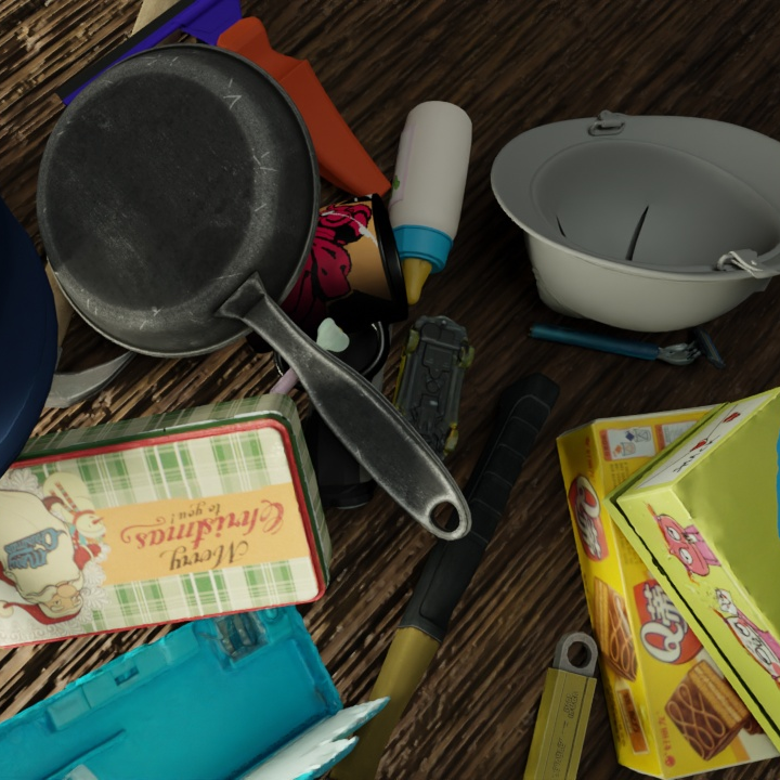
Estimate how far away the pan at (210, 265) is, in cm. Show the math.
Edges: (222, 49), (432, 534)
Actual size across the line of sight ~ 30.7 cm
Apparent size = sqrt((432 - 222)**2 + (534 - 49)**2) = 529 px
Focal length ~ 990 px
Depth = focal length * actual size / apparent size = 990 * 30.7 / 529 = 57.5 cm
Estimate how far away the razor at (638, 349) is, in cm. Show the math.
Edges: (531, 337), (715, 347)
Actual size across the line of sight ~ 13.5 cm
Apparent size = sqrt((715 - 531)**2 + (347 - 337)**2) = 184 px
Depth = focal length * actual size / apparent size = 990 * 13.5 / 184 = 72.6 cm
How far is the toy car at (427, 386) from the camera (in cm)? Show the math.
Edges: (453, 320), (430, 446)
Actual size across the line of sight ~ 8.8 cm
Apparent size = sqrt((453 - 430)**2 + (446 - 320)**2) = 128 px
Depth = focal length * actual size / apparent size = 990 * 8.8 / 128 = 68.1 cm
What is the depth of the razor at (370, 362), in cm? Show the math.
Edges: (354, 329), (334, 509)
Actual size across the line of sight ~ 11.9 cm
Apparent size = sqrt((354 - 334)**2 + (509 - 329)**2) = 181 px
Depth = focal length * actual size / apparent size = 990 * 11.9 / 181 = 65.1 cm
